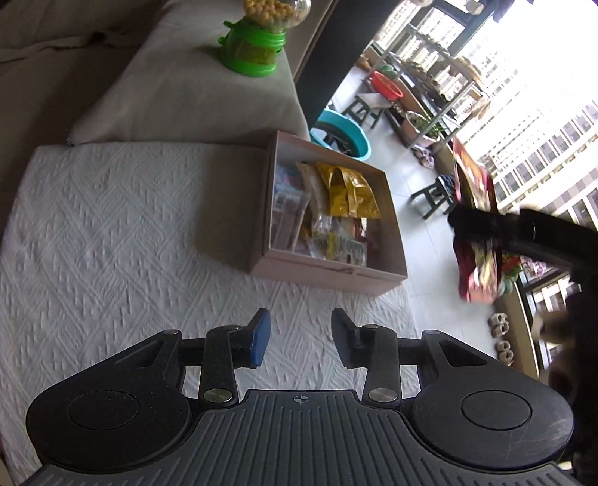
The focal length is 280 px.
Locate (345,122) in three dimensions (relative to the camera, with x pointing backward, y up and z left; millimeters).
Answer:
(-1388, 676, -253)

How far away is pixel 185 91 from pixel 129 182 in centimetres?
14.1

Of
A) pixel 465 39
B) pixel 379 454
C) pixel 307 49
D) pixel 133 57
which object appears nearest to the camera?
pixel 379 454

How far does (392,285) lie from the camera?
371mm

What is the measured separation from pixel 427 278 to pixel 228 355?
56.32 inches

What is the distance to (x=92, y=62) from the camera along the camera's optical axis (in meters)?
0.456

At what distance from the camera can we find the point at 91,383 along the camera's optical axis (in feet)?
0.177

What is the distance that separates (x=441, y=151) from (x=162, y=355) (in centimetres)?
234.6

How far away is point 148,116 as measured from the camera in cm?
31.1

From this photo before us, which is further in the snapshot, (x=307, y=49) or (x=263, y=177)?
(x=307, y=49)

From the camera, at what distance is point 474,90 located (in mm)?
1440

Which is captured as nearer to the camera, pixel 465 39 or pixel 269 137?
pixel 269 137

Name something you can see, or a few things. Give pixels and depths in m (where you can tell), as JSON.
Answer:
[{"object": "sofa cushion", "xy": [187, 94], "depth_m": 0.298}, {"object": "pouch", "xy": [482, 277]}, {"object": "dark snack", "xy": [289, 219], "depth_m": 0.374}, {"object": "white textured cloth", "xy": [112, 243], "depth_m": 0.275}]

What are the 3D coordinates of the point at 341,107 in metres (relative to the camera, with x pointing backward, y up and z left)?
(-1.774, 0.979, -0.295)

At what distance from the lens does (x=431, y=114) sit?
6.649 ft

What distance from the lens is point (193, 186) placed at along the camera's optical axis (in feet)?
1.173

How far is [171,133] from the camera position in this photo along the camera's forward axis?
1.147ft

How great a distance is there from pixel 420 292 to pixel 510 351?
83.7cm
